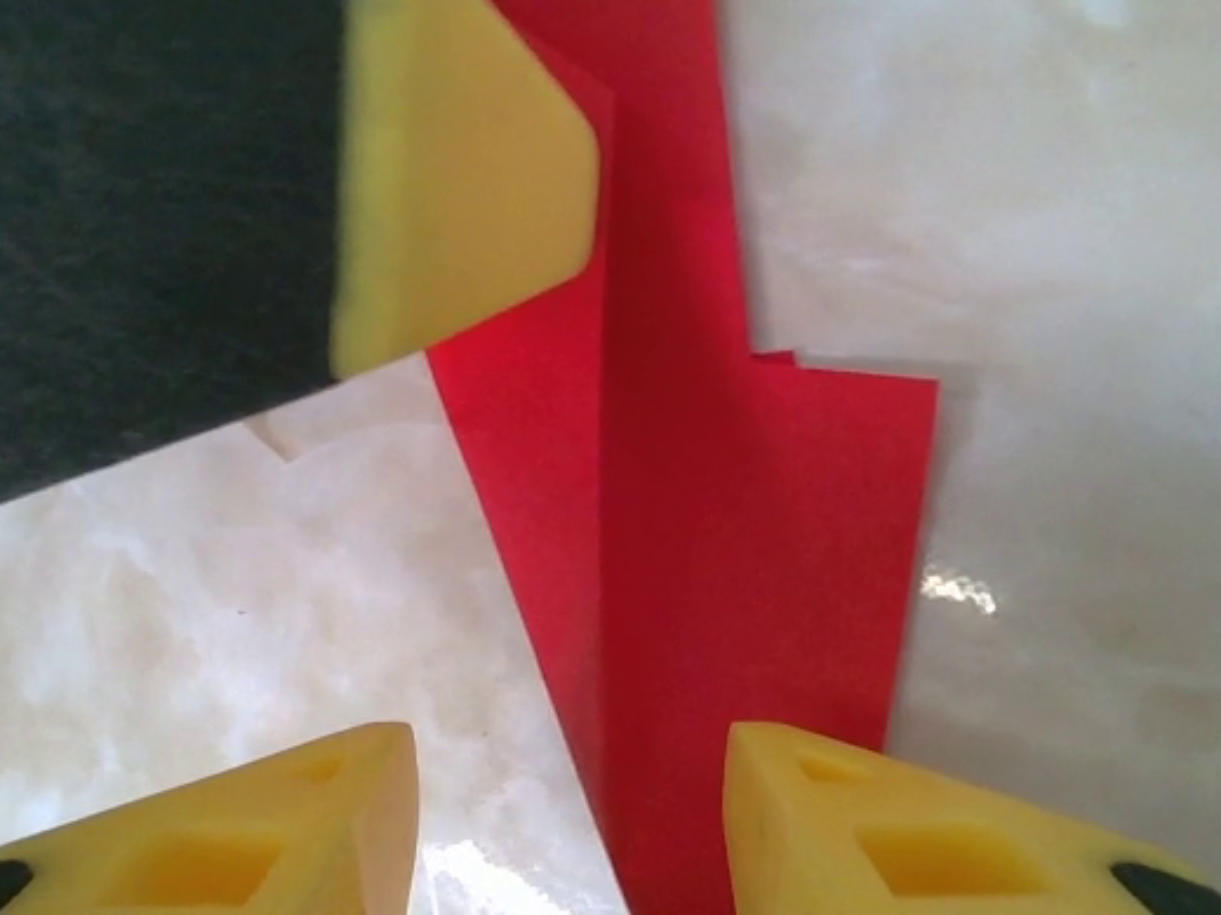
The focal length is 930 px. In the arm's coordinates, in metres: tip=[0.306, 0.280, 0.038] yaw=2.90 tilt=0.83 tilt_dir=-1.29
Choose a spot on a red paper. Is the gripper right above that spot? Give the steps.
Red paper: pixel (704, 506)
Going straight down, the gripper lands at: (684, 739)
Error right in the image: about 0.005 m
Error up in the image: about 0.030 m
Image right, in the arm's axes = (cos(yaw), sin(yaw)) = (cos(2.90), sin(2.90)) = (-0.971, 0.239)
Image up, in the arm's axes = (-sin(yaw), cos(yaw)) = (-0.239, -0.971)
Move = error right * image right + error up * image up = 0.005 * (-0.971, 0.239) + 0.030 * (-0.239, -0.971) = (-0.012, -0.028) m
Goal = tip + move = (0.306, 0.280) + (-0.012, -0.028) = (0.294, 0.252) m
Distance to move = sqrt((-0.012)^2 + (-0.028)^2) = 0.030 m
Lined up (within 0.02 m)? 0.030 >= 0.02, so no
